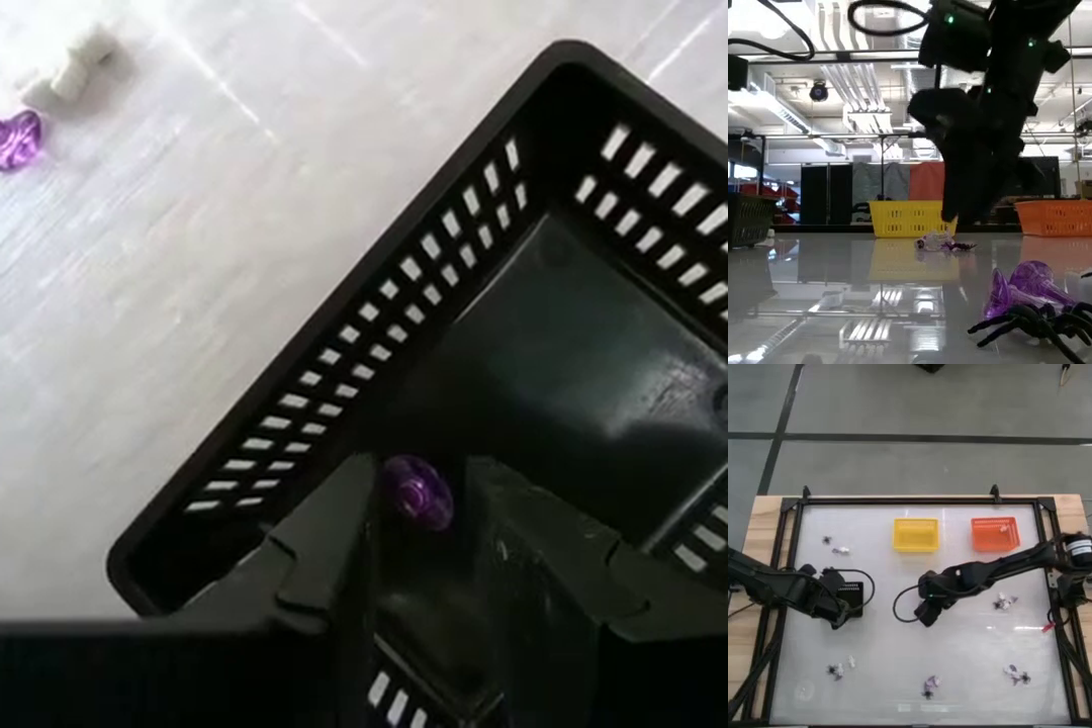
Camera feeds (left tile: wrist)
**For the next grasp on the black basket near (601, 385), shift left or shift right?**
Right

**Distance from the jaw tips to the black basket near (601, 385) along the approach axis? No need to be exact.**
3 inches

